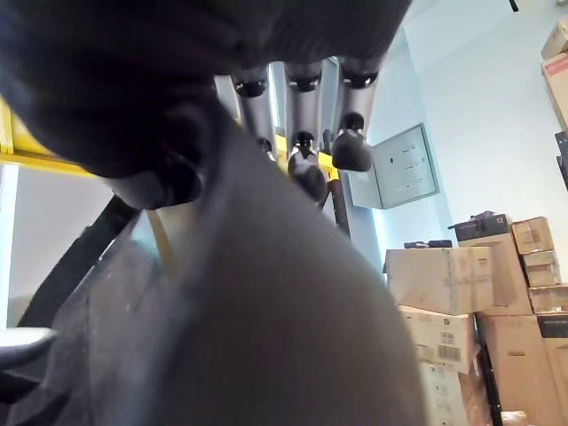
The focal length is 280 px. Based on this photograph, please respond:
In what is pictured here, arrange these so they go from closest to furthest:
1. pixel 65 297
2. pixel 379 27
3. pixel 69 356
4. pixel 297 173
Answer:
pixel 379 27, pixel 69 356, pixel 297 173, pixel 65 297

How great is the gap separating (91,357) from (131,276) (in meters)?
0.024

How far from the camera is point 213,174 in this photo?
2.75 inches

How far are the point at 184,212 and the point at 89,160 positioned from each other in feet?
0.076

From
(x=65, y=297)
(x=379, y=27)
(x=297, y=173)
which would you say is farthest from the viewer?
(x=65, y=297)

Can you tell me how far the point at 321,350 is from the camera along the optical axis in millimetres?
60

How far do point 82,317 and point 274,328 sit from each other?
63 millimetres

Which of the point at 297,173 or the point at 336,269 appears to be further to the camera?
the point at 297,173

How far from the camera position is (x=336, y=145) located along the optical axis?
0.118 metres

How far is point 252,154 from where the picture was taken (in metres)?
0.072

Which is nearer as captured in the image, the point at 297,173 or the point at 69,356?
the point at 69,356

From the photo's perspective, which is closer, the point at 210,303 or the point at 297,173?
the point at 210,303

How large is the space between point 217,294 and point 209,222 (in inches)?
0.68

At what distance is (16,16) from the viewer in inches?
1.64

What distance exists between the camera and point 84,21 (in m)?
0.043

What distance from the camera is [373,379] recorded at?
0.061m

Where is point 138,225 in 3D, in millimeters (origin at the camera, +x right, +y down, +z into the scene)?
(-38, 0, 81)

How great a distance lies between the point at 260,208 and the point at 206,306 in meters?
0.026

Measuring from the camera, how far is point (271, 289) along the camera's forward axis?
2.49 inches

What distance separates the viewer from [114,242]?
0.102 meters

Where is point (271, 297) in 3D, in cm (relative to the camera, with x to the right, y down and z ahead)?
(0.0, 1.6, 6.3)

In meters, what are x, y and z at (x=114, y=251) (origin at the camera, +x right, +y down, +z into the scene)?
(-0.053, 0.008, 0.094)

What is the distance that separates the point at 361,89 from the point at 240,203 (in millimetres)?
64
